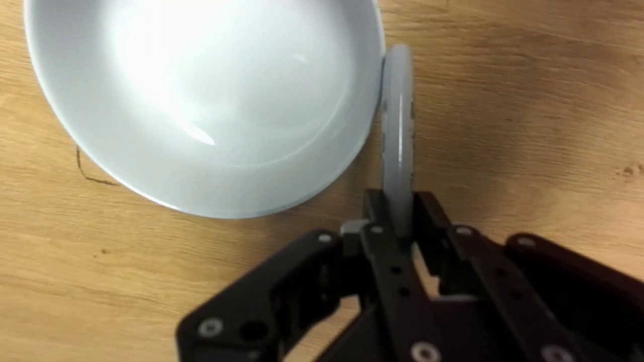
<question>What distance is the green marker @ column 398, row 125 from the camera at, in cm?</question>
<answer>~16.3 cm</answer>
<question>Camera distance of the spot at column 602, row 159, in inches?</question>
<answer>~11.1 in</answer>
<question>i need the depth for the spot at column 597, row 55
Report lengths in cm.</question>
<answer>~24.7 cm</answer>
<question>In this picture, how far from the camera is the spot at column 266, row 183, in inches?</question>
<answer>~9.5 in</answer>
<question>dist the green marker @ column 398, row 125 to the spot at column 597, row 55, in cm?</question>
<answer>~18.2 cm</answer>
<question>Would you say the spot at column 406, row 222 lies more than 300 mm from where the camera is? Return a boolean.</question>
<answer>False</answer>
